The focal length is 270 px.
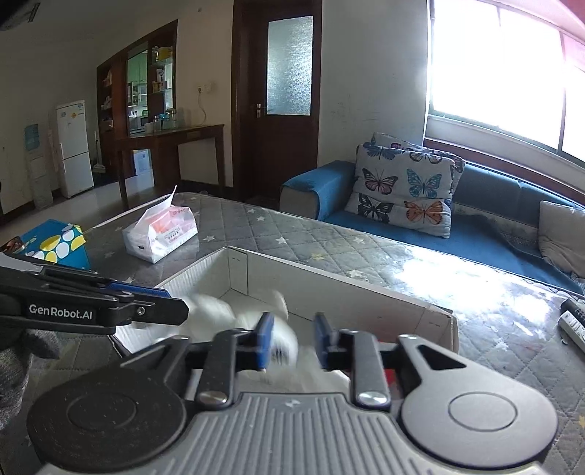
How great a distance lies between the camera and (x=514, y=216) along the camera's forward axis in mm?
1287

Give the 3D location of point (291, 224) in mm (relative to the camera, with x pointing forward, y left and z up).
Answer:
(580, -1, 64)

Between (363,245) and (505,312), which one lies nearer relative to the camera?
(505,312)

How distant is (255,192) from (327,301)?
7.948 feet

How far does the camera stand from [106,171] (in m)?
3.52

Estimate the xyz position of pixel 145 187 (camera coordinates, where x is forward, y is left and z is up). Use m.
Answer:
(3.096, 1.883, 0.864)

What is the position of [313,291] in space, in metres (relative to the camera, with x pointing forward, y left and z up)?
(0.299, -0.026, -0.042)

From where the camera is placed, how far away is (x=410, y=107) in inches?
59.52

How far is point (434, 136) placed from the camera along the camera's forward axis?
75.92 inches

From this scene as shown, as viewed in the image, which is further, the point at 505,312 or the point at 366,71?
the point at 366,71

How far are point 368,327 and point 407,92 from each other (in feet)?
5.94

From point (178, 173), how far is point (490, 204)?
290.9cm

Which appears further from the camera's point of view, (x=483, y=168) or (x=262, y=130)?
(x=262, y=130)

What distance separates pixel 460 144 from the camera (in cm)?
184.4

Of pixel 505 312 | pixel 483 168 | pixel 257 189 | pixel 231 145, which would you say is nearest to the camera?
pixel 505 312

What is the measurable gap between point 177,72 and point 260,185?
156.2cm

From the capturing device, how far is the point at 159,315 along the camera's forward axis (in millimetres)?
161

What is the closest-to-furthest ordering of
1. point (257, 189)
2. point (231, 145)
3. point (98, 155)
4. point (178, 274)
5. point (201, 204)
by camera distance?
point (178, 274) < point (201, 204) < point (231, 145) < point (257, 189) < point (98, 155)

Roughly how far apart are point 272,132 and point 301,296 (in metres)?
2.28

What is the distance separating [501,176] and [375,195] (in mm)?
885

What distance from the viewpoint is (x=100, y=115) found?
10.826ft

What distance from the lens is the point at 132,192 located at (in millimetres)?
2970

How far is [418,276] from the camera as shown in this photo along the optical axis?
1.365 ft
